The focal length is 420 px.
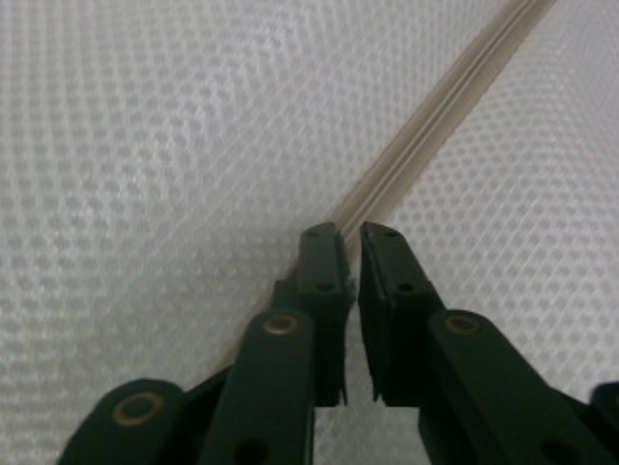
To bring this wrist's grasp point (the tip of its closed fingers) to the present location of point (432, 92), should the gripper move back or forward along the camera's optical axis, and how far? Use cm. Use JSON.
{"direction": "forward", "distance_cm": 3.3}

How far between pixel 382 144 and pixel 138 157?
0.073 metres

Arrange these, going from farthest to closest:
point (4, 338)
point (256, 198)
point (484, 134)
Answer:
point (484, 134)
point (256, 198)
point (4, 338)

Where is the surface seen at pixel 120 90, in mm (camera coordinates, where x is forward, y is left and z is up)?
(95, 43, 32)

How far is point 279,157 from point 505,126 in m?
0.091

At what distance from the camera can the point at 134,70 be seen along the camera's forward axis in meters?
0.097

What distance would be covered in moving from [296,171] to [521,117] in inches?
3.75

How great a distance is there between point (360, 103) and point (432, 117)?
1.14 inches

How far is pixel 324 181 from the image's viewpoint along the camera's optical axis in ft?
0.385

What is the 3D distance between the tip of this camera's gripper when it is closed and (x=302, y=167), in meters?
0.028

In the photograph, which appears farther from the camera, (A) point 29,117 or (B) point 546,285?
(B) point 546,285

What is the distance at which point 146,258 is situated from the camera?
0.298 ft

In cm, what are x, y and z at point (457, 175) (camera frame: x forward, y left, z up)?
(13.7, -4.8, 1.9)

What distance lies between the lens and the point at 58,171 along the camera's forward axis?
0.286 ft

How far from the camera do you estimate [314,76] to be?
124 mm

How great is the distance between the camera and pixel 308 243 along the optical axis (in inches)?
3.75

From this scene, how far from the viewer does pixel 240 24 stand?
11.4 centimetres

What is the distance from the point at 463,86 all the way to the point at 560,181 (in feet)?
0.158

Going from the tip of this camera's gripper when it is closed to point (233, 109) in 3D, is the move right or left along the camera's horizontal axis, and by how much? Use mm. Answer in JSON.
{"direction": "left", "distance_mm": 28}

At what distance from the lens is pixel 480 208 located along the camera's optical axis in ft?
0.436

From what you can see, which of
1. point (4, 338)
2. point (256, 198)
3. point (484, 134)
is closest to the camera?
point (4, 338)

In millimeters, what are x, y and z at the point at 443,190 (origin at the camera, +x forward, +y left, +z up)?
(133, -43, 13)

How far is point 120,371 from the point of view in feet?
0.282

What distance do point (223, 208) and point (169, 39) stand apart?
0.044 m

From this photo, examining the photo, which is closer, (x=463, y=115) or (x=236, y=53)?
(x=236, y=53)

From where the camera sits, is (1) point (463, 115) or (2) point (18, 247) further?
(1) point (463, 115)

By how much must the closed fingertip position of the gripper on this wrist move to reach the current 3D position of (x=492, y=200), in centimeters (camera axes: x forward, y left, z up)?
(2.1, -5.0, 1.8)
